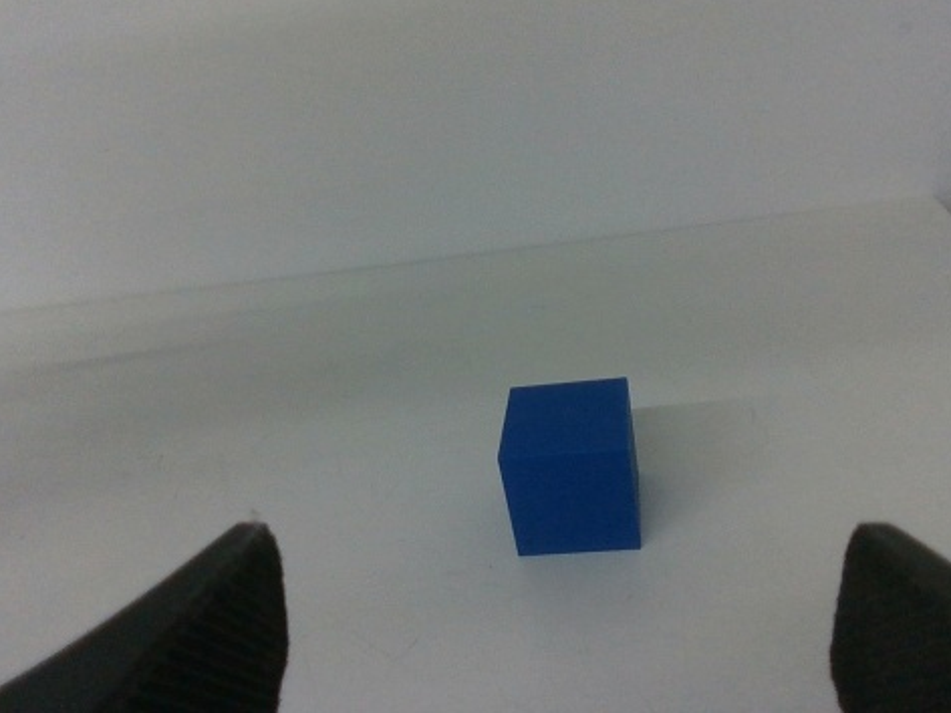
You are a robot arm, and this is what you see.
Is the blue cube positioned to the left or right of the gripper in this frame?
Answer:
right
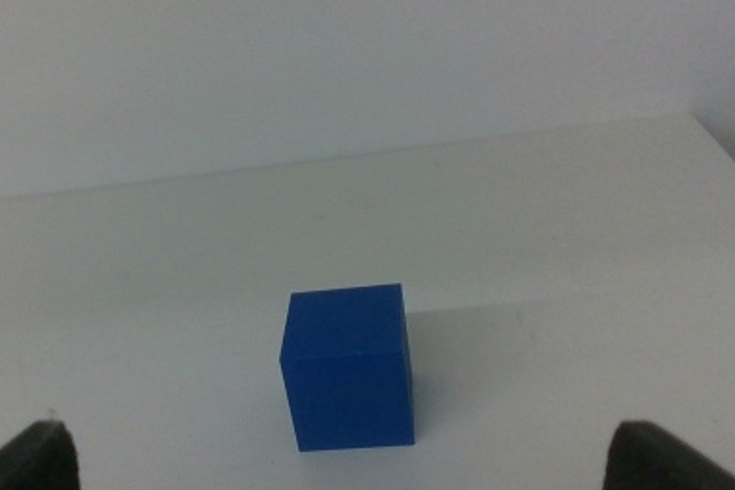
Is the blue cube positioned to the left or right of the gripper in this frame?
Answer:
right
